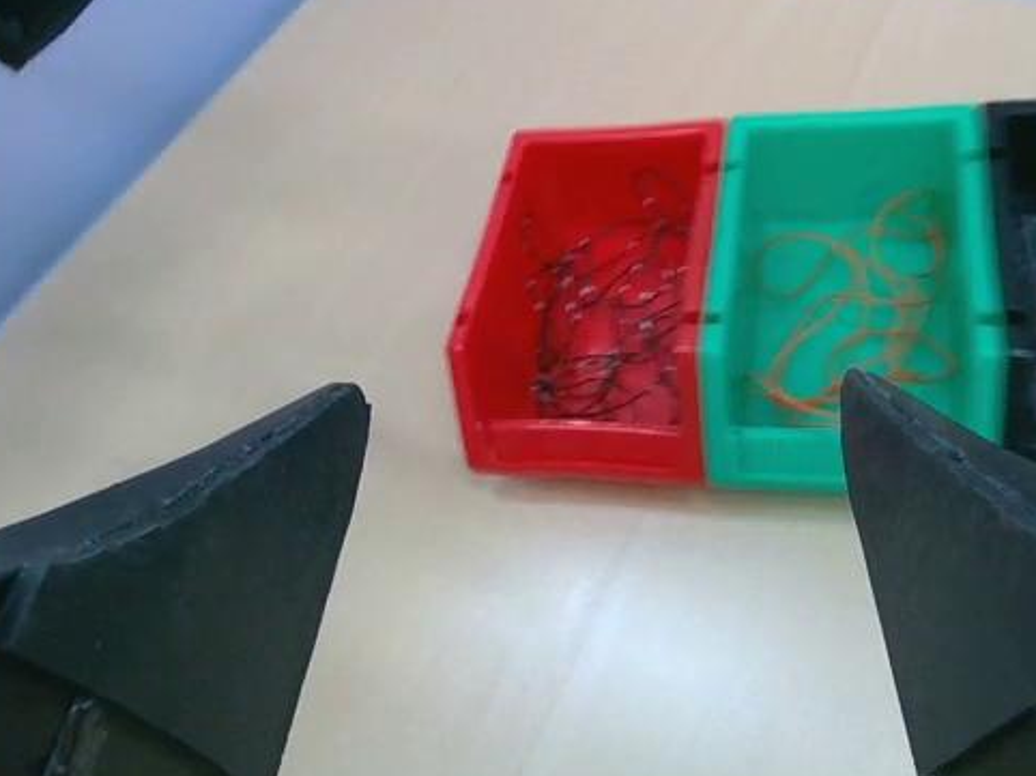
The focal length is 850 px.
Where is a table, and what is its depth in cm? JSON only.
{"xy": [368, 198], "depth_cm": 57.9}
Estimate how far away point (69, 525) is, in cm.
8.4
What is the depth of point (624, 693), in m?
0.363
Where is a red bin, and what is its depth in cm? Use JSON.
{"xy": [572, 439], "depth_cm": 39.5}
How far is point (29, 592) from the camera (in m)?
0.066
